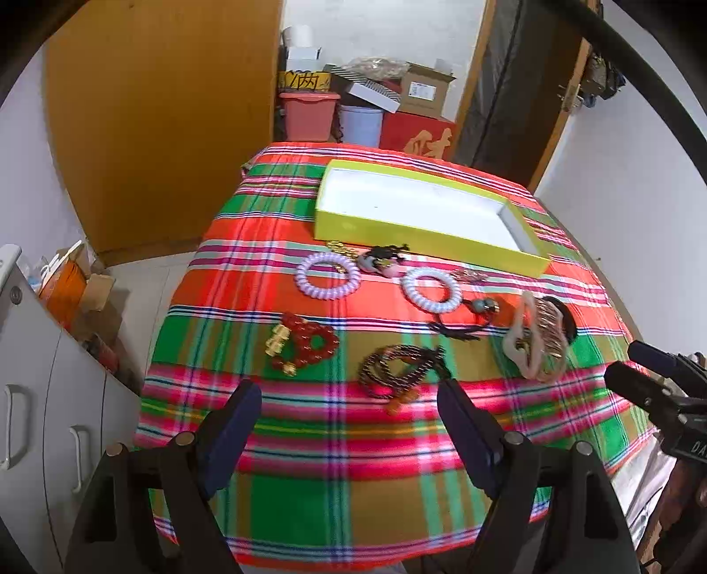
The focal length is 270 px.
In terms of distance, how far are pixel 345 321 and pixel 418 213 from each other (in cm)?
19.4

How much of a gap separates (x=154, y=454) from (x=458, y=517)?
0.163 metres

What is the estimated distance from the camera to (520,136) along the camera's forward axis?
4.801ft

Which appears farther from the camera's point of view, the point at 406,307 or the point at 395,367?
the point at 406,307

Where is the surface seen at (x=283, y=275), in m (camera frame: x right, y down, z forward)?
(-0.058, -0.028, 0.228)

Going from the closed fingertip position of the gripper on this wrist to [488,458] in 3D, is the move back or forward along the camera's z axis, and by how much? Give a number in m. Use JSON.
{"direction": "back", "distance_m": 0.066}

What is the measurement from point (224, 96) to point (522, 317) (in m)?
0.827

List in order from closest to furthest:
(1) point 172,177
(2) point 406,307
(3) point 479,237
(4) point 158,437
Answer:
(4) point 158,437 < (2) point 406,307 < (3) point 479,237 < (1) point 172,177

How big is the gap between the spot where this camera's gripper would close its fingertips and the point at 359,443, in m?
0.053

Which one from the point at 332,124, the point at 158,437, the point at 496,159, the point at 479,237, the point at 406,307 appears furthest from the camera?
the point at 496,159

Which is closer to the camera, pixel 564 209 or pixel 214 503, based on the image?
pixel 214 503

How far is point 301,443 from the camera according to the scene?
0.148 m

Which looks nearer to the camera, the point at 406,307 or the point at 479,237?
the point at 406,307

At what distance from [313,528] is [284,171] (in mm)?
417

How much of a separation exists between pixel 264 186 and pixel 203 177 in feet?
1.854

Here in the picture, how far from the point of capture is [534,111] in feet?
4.129

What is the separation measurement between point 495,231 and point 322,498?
1.219ft

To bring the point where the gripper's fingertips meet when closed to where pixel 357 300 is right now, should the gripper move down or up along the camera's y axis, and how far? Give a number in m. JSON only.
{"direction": "up", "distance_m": 0.041}

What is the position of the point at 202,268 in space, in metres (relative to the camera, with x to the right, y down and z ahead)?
(-0.136, -0.037, 0.221)

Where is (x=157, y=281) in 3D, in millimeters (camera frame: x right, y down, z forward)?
(-708, -97, 808)

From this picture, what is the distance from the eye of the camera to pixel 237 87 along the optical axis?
50.3 centimetres

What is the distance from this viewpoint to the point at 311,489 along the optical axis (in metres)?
0.130

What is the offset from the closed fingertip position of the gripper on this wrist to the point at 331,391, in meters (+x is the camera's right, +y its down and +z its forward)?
(-0.012, 0.020, 0.041)

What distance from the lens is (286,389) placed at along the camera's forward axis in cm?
16.8

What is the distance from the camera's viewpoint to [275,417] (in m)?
0.156

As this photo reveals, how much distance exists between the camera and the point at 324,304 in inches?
8.49

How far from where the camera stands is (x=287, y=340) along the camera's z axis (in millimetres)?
187
